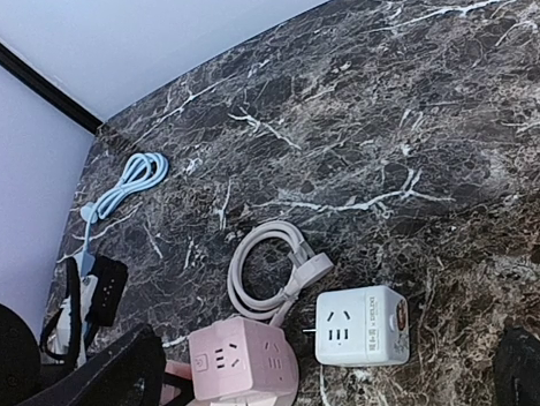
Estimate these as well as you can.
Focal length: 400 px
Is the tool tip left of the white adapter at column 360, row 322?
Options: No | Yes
Yes
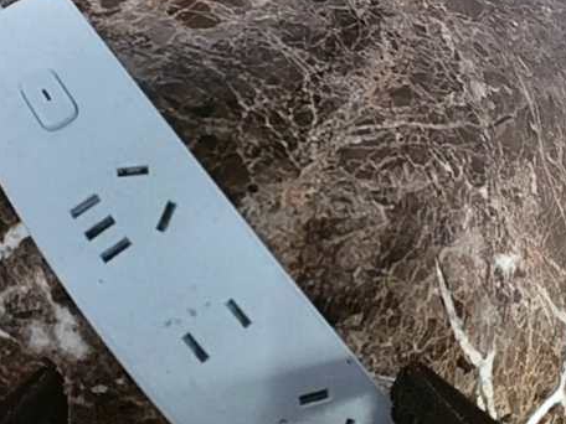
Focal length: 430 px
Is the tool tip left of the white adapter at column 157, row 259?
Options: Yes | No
No
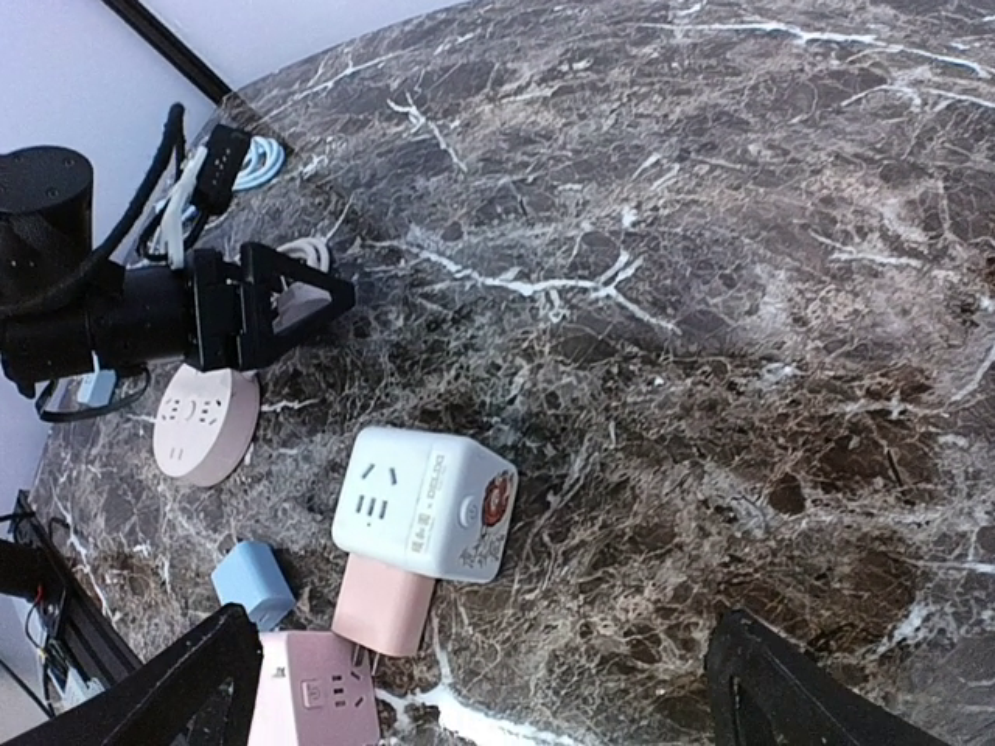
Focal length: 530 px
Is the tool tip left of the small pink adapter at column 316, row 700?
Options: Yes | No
No
